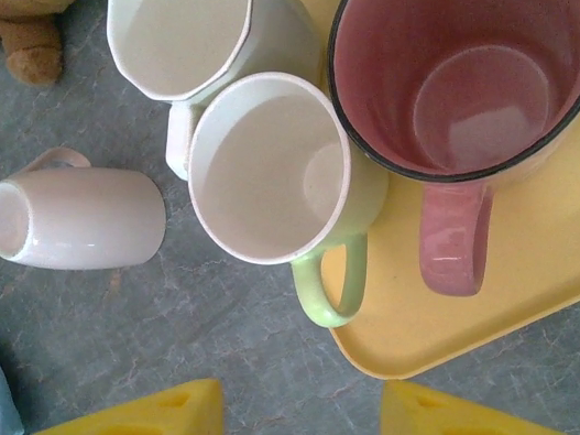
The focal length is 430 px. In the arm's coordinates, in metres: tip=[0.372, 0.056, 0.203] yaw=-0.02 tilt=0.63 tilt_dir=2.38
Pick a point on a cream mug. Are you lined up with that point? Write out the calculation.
Cream mug: pixel (185, 36)
Spot straight below the gripper: (449, 285)
Error right in the picture ≈ -0.116 m
Error up in the picture ≈ 0.134 m
Picture right, in the arm's axes = (cos(yaw), sin(yaw)) = (cos(-0.02), sin(-0.02)) = (1.000, -0.020)
Picture up, in the arm's axes = (-sin(yaw), cos(yaw)) = (0.020, 1.000)
Move = error right × picture right + error up × picture up = -0.116 × (1.000, -0.020) + 0.134 × (0.020, 1.000) = (-0.113, 0.136) m
Target = tip + move = (0.372, 0.056) + (-0.113, 0.136) = (0.259, 0.192) m
Length of the move = √((-0.113)² + 0.136²) = 0.177 m
Lined up (within 0.02 m)? 0.177 ≥ 0.02, so no
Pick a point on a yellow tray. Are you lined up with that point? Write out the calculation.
Yellow tray: pixel (569, 229)
Spot straight below the gripper: (449, 285)
Error right in the picture ≈ 0.060 m
Error up in the picture ≈ 0.034 m
Picture right, in the arm's axes = (cos(yaw), sin(yaw)) = (cos(-0.02), sin(-0.02)) = (1.000, -0.020)
Picture up, in the arm's axes = (-sin(yaw), cos(yaw)) = (0.020, 1.000)
Move = error right × picture right + error up × picture up = 0.060 × (1.000, -0.020) + 0.034 × (0.020, 1.000) = (0.061, 0.033) m
Target = tip + move = (0.372, 0.056) + (0.061, 0.033) = (0.433, 0.089) m
Length of the move = √(0.061² + 0.033²) = 0.069 m
Lined up (within 0.02 m)? 0.069 ≥ 0.02, so no
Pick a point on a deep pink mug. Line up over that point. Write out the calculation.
Deep pink mug: pixel (462, 76)
Spot straight below the gripper: (449, 285)
Error right in the picture ≈ 0.009 m
Error up in the picture ≈ 0.115 m
Picture right, in the arm's axes = (cos(yaw), sin(yaw)) = (cos(-0.02), sin(-0.02)) = (1.000, -0.020)
Picture up, in the arm's axes = (-sin(yaw), cos(yaw)) = (0.020, 1.000)
Move = error right × picture right + error up × picture up = 0.009 × (1.000, -0.020) + 0.115 × (0.020, 1.000) = (0.011, 0.115) m
Target = tip + move = (0.372, 0.056) + (0.011, 0.115) = (0.383, 0.171) m
Length of the move = √(0.011² + 0.115²) = 0.116 m
Lined up to begin with (within 0.02 m)? 0.116 ≥ 0.02, so no
